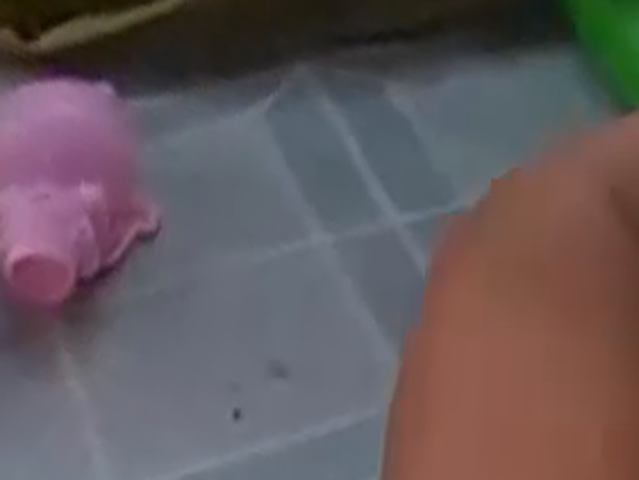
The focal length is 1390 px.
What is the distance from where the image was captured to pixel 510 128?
536mm

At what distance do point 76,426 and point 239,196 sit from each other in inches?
4.48

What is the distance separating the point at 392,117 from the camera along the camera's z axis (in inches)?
21.47

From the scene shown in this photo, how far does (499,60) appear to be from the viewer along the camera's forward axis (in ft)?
1.811

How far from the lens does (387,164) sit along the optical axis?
1.795 feet

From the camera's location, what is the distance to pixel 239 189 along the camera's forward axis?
0.525 m

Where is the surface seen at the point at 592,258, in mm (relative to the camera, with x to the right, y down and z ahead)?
(52, 3, 263)

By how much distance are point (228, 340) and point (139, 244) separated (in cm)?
5.6

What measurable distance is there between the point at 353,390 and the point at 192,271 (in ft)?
0.258

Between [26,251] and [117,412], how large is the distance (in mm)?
61

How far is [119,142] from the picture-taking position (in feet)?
1.671

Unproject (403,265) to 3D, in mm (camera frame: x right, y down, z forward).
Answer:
(31, 9, 513)

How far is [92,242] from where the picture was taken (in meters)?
0.477

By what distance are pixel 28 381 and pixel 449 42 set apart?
0.215m

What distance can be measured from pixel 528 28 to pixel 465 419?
376mm

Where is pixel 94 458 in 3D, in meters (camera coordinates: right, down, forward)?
(-0.073, 0.071, 0.447)

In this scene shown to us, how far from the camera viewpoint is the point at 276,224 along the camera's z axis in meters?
0.520

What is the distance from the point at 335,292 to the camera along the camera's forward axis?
500 millimetres

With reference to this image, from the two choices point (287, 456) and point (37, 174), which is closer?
point (287, 456)

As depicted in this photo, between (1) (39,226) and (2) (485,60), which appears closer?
(1) (39,226)
